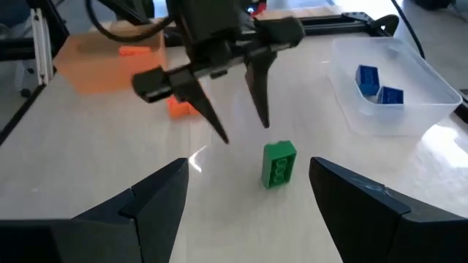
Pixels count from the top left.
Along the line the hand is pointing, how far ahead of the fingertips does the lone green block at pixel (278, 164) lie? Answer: 5.4 inches.
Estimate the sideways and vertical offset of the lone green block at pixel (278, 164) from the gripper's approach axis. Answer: 1.6 inches right / 2.9 inches down.
